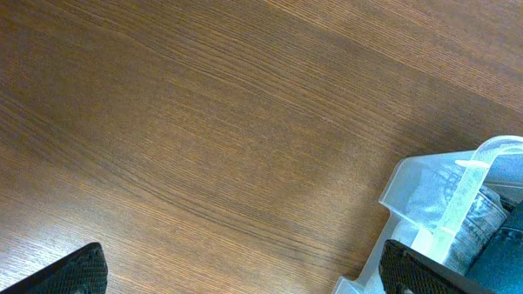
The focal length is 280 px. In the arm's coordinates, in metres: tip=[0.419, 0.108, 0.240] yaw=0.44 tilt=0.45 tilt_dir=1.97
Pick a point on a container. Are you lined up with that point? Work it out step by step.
Container: at (437, 181)
Where the gripper would land: (240, 183)
Offset right in the image ≈ 0.195 m
Offset up in the image ≈ 0.010 m
Image right, in the arm's axes = (cos(yaw), sin(yaw)) = (cos(0.44), sin(0.44)) = (0.905, 0.426)
Image up, in the arm's axes = (-sin(yaw), cos(yaw)) = (-0.426, 0.905)
Move = offset right × image right + offset up × image up = 0.195 × (0.905, 0.426) + 0.010 × (-0.426, 0.905) = (0.172, 0.092) m
New position = tip + move = (0.419, 0.108) + (0.172, 0.092) = (0.591, 0.200) m
Distance to move = √(0.172² + 0.092²) = 0.195 m
Lined up (within 0.02 m)? 0.195 ≥ 0.02, so no
